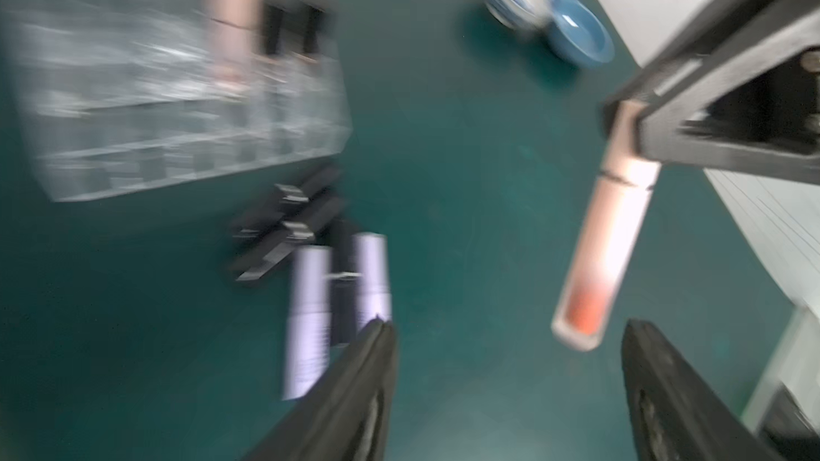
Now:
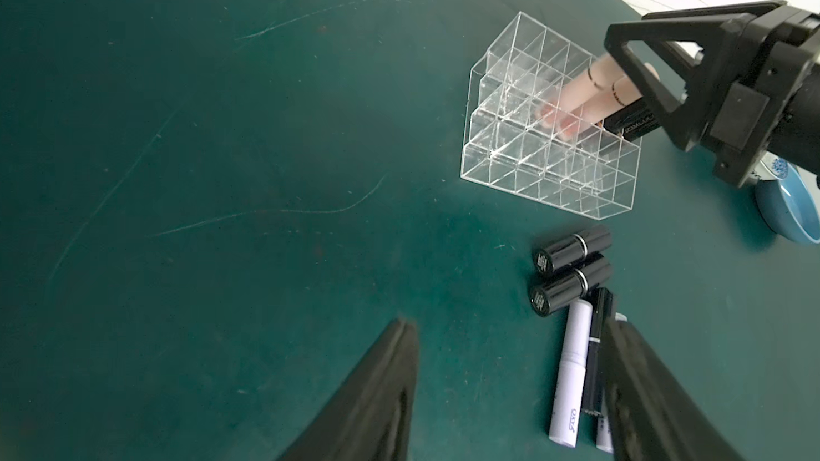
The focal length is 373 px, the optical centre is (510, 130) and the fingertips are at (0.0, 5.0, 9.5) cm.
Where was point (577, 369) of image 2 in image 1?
[311, 319]
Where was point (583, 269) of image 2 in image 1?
[298, 216]
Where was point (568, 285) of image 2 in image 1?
[277, 242]
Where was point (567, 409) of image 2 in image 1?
[298, 363]
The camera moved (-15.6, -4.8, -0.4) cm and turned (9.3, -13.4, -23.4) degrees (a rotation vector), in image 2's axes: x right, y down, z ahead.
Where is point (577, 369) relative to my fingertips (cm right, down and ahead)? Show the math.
Same point in image 1: (311, 319)
Lens distortion: small
With the camera's turn undone = (311, 319) rotated by (-9.3, 13.4, 23.4) degrees = (334, 295)
Parallax in x = 334 - 577 = -243 px
Pixels from centre = 334 - 510 = -176 px
Depth = (focal length * move right - pixels from centre * move ahead) / parallax = (373 * (-15.6) - (-176) * (-0.4)) / (-243) = (-5818.8 - 70.4) / (-243) = -5889.2 / (-243) = 24.2 cm
Right of the camera: about 4.4 cm
Down from the camera: about 14.6 cm
From the fingertips = (right, down, depth) - fingertips = (4.4, 14.6, 24.2) - (0.0, 5.0, 9.5) = (4.4, 9.6, 14.7) cm
Would closing now pinch that exact spot? no
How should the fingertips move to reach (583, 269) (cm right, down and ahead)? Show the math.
Same point in image 1: (298, 216)
Lens distortion: small
With the camera's turn undone = (298, 216) rotated by (-9.3, 13.4, 23.4) degrees = (369, 199)
Parallax in x = 369 - 583 = -214 px
Pixels from centre = 369 - 510 = -141 px
Depth = (focal length * move right - pixels from centre * move ahead) / parallax = (373 * (-15.6) - (-141) * (-0.4)) / (-214) = (-5818.8 - 56.4) / (-214) = -5875.2 / (-214) = 27.5 cm
Right of the camera: about 5.4 cm
Down from the camera: about 9.6 cm
From the fingertips = (right, down, depth) - fingertips = (5.4, 9.6, 27.5) - (0.0, 5.0, 9.5) = (5.4, 4.6, 18.0) cm
Would closing now pinch that exact spot? no
